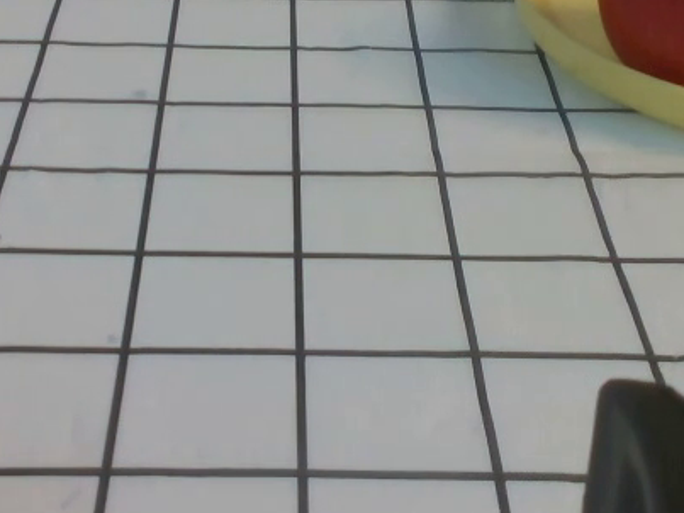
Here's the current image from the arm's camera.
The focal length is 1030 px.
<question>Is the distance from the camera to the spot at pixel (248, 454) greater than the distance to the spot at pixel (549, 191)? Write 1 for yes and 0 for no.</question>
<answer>0</answer>
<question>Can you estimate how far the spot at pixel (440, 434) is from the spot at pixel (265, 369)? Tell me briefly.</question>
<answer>Just about 5.0 cm.</answer>
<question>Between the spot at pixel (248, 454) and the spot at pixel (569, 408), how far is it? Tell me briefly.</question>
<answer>They're about 8.6 cm apart.</answer>
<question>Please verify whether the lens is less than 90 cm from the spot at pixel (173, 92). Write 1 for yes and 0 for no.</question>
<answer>1</answer>
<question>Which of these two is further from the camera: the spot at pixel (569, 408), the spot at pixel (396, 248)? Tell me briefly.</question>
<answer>The spot at pixel (396, 248) is further away.</answer>
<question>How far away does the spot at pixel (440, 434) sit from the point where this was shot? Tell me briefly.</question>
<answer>Maybe 26.8 cm.</answer>
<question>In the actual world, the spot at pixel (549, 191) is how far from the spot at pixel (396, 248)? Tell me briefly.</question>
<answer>Close to 6.0 cm.</answer>
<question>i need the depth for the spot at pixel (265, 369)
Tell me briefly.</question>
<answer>Estimated at 28.0 cm.</answer>
